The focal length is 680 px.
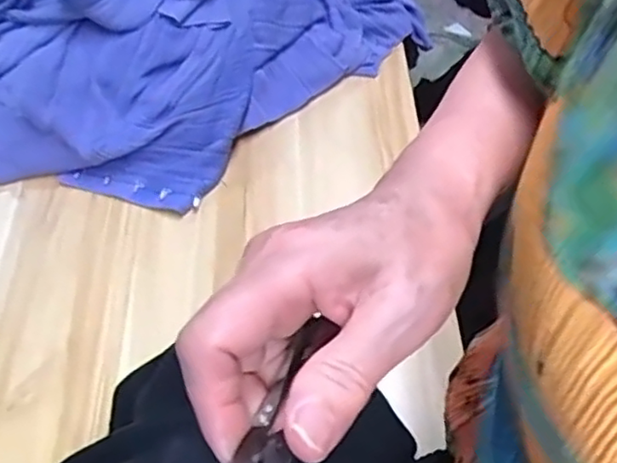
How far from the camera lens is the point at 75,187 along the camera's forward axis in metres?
0.741

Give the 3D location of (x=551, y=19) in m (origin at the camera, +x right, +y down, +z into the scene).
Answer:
(0.095, -0.083, 0.269)

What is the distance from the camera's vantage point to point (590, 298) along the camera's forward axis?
0.192m

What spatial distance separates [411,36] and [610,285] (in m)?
0.741

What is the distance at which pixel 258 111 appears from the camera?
0.770m

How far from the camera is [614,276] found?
0.613ft

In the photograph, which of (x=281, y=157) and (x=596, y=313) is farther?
(x=281, y=157)

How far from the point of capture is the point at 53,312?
0.645m

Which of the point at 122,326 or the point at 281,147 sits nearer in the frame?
the point at 122,326

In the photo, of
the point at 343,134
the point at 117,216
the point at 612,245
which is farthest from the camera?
the point at 343,134

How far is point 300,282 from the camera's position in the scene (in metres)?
0.202

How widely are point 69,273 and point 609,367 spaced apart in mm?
578

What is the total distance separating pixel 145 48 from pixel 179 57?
0.038 m

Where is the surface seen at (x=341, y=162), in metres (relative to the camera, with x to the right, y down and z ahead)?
(0.037, -0.079, 0.771)

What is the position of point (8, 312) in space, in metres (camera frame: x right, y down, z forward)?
(-0.291, 0.079, 0.642)

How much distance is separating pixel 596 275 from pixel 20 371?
55.6cm

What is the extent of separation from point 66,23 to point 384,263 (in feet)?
2.124

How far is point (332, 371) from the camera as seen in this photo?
0.637 ft

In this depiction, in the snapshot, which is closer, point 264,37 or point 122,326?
point 122,326

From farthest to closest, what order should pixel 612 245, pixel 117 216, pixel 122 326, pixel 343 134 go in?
pixel 343 134 > pixel 117 216 > pixel 122 326 > pixel 612 245

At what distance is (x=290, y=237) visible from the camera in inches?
8.22

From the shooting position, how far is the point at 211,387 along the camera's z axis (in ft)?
0.638

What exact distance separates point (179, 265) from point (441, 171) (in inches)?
18.19
